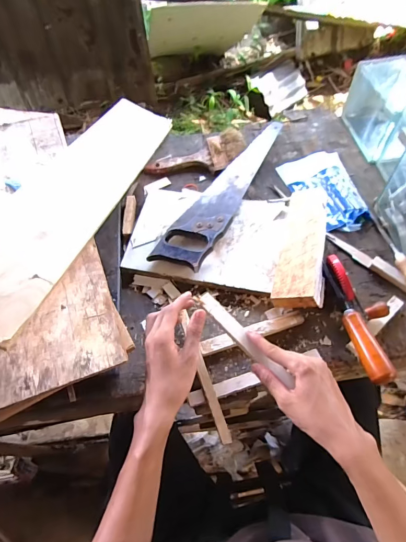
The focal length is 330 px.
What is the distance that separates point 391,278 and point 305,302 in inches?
7.26

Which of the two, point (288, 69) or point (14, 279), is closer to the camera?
point (14, 279)

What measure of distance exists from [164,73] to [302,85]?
932mm

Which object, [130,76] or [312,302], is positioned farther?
[130,76]

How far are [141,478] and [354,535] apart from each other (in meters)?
0.345

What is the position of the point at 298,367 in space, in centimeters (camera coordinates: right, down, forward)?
(11.4, 11.5, 39.4)

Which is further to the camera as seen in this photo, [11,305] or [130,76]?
[130,76]

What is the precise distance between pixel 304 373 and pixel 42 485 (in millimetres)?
1047

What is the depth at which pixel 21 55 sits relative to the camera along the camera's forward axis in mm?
2044

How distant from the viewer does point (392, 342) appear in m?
0.521

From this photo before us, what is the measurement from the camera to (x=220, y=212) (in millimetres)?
627

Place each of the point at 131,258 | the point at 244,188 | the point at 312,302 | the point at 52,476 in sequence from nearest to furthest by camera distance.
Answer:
1. the point at 312,302
2. the point at 131,258
3. the point at 244,188
4. the point at 52,476

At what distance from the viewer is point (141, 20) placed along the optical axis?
1849 mm

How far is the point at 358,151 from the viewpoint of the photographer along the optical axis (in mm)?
750

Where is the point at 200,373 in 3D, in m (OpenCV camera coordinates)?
(-0.004, 0.147, 0.474)

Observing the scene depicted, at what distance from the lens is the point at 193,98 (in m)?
2.320

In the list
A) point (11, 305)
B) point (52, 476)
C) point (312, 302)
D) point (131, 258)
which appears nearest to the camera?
point (11, 305)

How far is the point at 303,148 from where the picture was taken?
30.13 inches

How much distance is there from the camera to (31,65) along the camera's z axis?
2.100 meters

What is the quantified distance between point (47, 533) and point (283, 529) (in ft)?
2.802

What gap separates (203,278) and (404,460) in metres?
0.970

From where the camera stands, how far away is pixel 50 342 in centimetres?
42.4

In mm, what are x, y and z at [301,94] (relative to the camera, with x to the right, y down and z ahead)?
(661, -1178, 2249)
